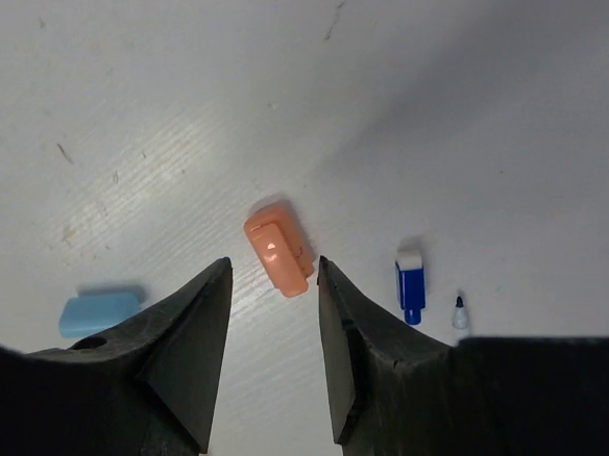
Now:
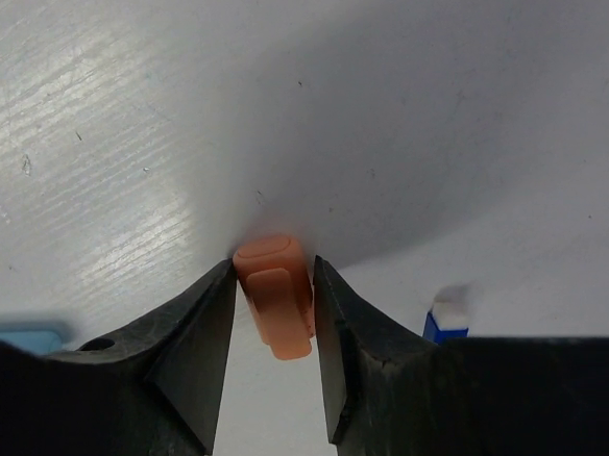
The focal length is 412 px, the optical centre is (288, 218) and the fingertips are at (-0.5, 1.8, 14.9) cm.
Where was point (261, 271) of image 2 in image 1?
[264, 233]
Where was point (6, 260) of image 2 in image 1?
[105, 243]
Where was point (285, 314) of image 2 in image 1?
[284, 261]
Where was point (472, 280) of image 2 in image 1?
[425, 232]
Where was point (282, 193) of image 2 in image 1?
[270, 178]
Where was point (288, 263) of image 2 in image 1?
[283, 223]
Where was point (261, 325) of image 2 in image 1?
[268, 271]
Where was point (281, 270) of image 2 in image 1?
[278, 229]
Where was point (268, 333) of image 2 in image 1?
[274, 277]
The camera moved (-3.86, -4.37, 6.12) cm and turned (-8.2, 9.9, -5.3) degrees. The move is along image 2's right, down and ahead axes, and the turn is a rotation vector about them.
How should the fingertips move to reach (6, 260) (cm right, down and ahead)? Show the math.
In image 1: (105, 243)
Lens distortion: small
Corrected for the turn = (105, 243) rotated by (8.2, -9.9, 5.3) degrees = (12, 161)
Shift in y = 161 − 260 = -99 px
Pixels from centre = 161 − 218 = -57 px
Depth = (focal length × move down − pixels from centre × move ahead) / shift = (412 × (-4.37) − (-57) × 6.12) / (-99) = (-1800.44 − (-348.84)) / (-99) = -1451.6 / (-99) = 14.7 cm
Right of the camera = (x − centre x) × depth / focal length = (6 − 288) × 14.7 / 412 = -10.1 cm
Down from the camera = (y − centre y) × depth / focal length = (260 − 218) × 14.7 / 412 = 1.5 cm
Offset = (right, down, depth) − fingertips = (-10.1, 1.5, 14.7) − (-0.5, 1.8, 14.9) = (-9.6, -0.3, -0.2) cm
Between the fingers? no
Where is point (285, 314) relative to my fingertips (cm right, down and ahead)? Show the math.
In image 1: (284, 261)
Lens distortion: small
Corrected for the turn = (284, 261) rotated by (8.2, -9.9, 5.3) degrees = (211, 198)
Shift in y = 198 − 314 = -116 px
Pixels from centre = 198 − 218 = -20 px
Depth = (focal length × move down − pixels from centre × move ahead) / shift = (412 × (-4.37) − (-20) × 6.12) / (-116) = (-1800.44 − (-122.4)) / (-116) = -1678.04 / (-116) = 14.5 cm
Right of the camera = (x − centre x) × depth / focal length = (285 − 288) × 14.5 / 412 = -0.1 cm
Down from the camera = (y − centre y) × depth / focal length = (314 − 218) × 14.5 / 412 = 3.4 cm
Offset = (right, down, depth) − fingertips = (-0.1, 3.4, 14.5) − (-0.5, 1.8, 14.9) = (0.4, 1.6, -0.4) cm
Between the fingers? yes
